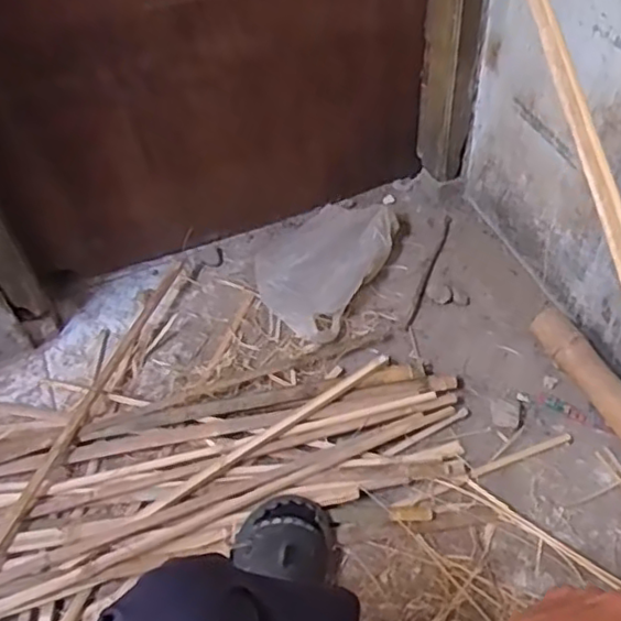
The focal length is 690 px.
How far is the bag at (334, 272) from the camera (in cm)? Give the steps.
Edges: (391, 204), (294, 333)
Actual size ≈ 31.4 cm
Size in pixels = √((391 − 294)² + (333 − 204)²) = 161 px
Depth = focal length × actual size / size in pixels = 690 × 31.4 / 161 = 134.6 cm
